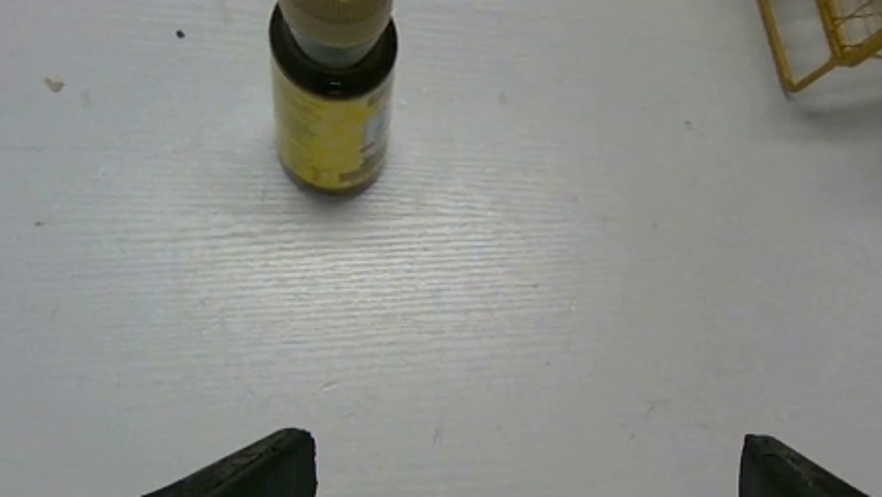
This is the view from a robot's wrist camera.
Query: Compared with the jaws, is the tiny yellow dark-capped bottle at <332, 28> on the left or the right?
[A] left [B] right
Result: A
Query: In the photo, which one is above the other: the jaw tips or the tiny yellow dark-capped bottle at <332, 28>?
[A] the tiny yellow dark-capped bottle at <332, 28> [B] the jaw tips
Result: A
